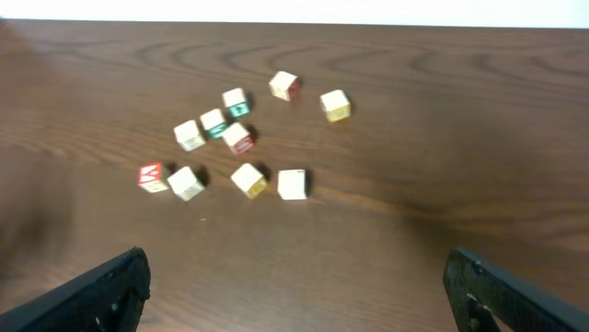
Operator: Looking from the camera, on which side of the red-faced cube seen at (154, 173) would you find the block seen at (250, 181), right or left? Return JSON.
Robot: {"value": "right"}
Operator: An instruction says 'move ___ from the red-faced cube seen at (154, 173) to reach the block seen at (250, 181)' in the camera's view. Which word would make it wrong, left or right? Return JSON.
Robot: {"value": "left"}
